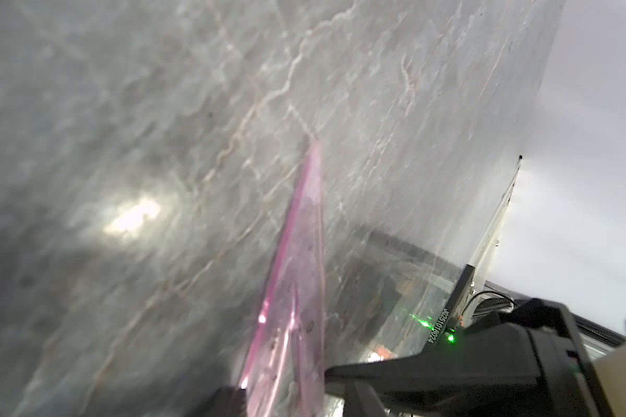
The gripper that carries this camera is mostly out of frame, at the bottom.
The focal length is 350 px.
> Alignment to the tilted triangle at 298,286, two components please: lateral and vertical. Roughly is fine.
3 millimeters right / 19 millimeters up
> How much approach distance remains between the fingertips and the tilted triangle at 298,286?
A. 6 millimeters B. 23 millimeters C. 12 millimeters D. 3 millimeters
B. 23 millimeters
